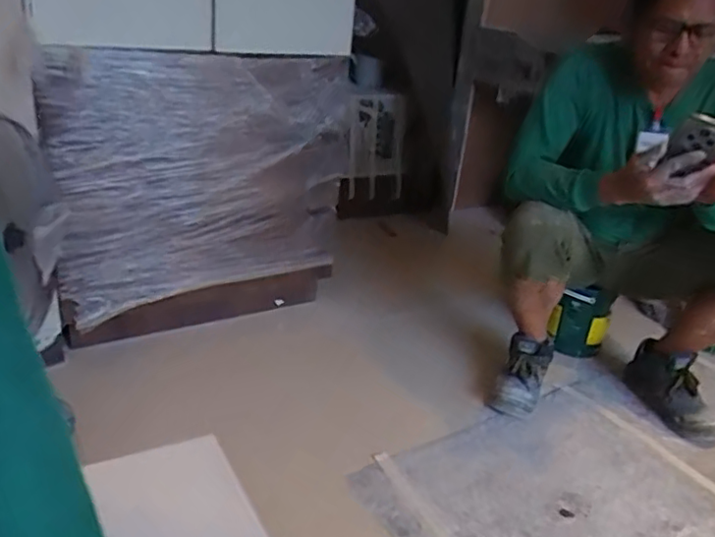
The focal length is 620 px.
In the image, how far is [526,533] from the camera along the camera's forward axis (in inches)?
43.40

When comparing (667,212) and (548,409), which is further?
(548,409)

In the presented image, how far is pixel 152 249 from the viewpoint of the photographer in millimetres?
1470

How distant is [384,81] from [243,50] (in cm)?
137.3

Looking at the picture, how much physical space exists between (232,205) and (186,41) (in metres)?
0.393

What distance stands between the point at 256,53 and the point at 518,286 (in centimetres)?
80.1

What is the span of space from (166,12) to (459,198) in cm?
146.6

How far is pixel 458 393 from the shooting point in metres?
1.573

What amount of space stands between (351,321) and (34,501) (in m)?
1.643

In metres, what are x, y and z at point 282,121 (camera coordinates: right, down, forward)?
(-0.186, -0.364, 1.545)

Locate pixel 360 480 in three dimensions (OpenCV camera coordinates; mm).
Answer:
(7, 408, 1200)

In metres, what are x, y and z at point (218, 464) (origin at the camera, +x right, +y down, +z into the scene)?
(-0.152, 0.214, 0.680)

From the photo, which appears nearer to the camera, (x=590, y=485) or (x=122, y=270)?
(x=590, y=485)

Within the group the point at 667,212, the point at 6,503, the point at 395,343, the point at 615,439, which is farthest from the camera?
the point at 395,343

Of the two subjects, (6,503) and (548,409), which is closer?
(6,503)

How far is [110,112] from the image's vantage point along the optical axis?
1.305 metres

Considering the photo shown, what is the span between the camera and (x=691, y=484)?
1214 mm

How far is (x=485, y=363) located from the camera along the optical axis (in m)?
1.712

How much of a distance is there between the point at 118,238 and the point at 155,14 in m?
0.533

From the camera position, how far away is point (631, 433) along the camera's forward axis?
1353 millimetres

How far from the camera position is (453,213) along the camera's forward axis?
8.440 feet

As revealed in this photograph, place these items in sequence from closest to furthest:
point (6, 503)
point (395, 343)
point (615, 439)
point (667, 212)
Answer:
point (6, 503) < point (667, 212) < point (615, 439) < point (395, 343)

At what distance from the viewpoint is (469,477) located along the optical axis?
1.247 metres
